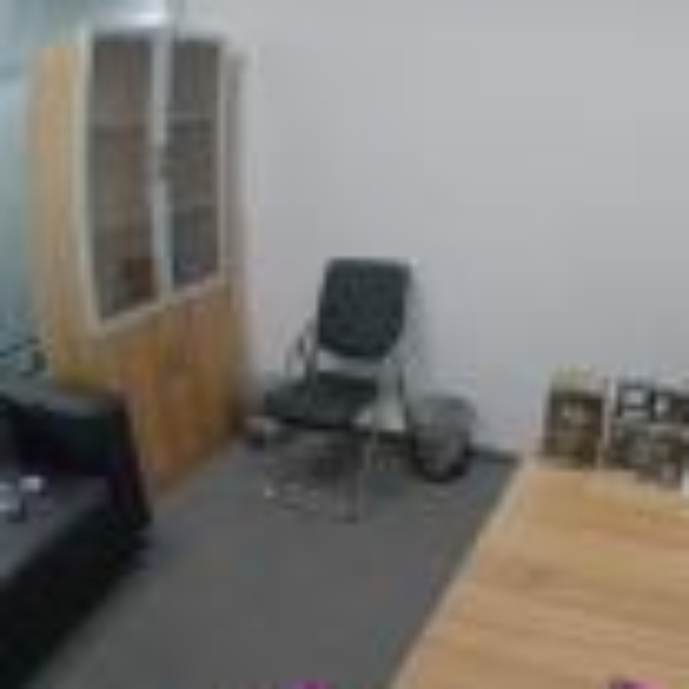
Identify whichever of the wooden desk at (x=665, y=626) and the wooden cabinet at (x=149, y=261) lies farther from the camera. The wooden cabinet
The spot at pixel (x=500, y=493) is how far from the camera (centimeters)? 211.1 centimeters
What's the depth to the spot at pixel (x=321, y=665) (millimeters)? 1401 millimeters
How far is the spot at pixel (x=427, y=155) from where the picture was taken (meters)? 2.064 meters
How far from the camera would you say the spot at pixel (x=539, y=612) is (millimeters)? 609 millimeters
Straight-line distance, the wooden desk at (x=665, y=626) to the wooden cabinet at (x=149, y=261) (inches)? 79.1 inches
